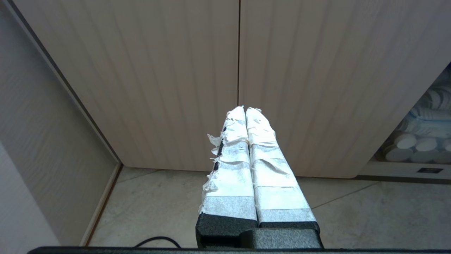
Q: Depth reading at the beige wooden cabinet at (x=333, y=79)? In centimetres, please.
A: ~51 cm
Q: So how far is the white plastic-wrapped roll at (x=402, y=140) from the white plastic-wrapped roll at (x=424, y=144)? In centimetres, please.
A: ~8 cm
